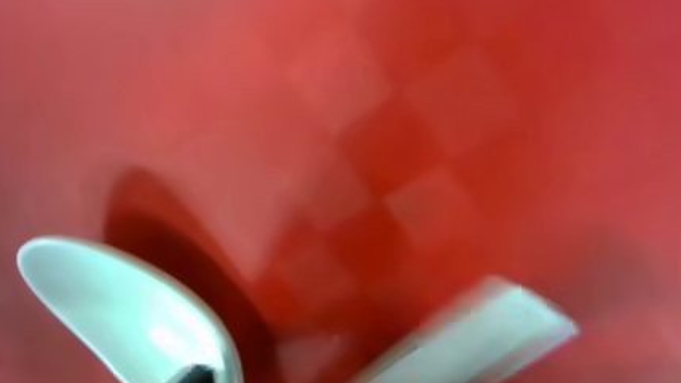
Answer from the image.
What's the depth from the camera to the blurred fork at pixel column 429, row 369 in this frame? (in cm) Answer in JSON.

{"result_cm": 8.9}

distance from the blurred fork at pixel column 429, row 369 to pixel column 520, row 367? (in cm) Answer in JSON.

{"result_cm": 1.7}

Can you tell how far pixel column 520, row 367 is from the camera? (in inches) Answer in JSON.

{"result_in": 3.6}

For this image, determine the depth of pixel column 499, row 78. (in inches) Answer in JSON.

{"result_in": 2.8}

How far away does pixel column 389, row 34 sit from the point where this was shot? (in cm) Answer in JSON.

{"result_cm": 7.2}

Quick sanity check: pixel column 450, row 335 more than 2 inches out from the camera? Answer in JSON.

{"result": true}

